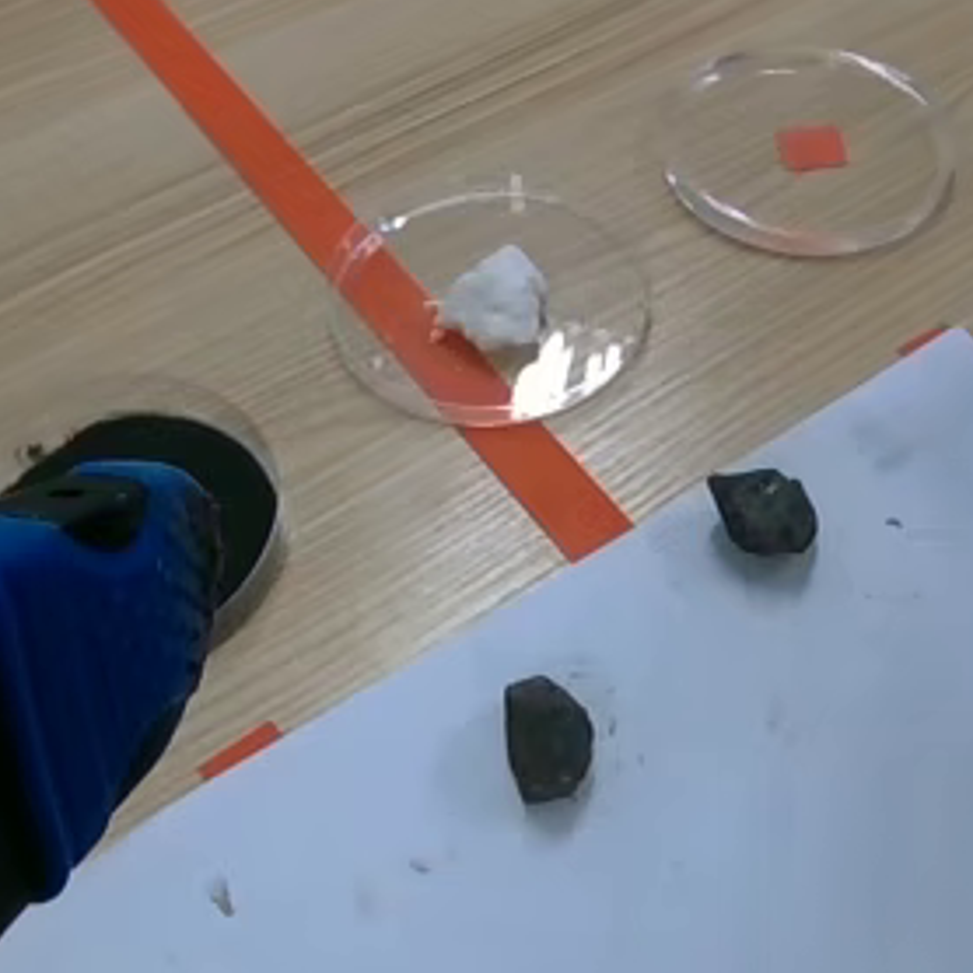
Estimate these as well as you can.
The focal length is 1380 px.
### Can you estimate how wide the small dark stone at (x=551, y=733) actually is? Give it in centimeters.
Roughly 1.8 cm.

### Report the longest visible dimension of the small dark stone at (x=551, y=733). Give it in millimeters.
Roughly 27 mm.

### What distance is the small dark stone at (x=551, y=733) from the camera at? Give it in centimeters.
Roughly 29.9 cm.

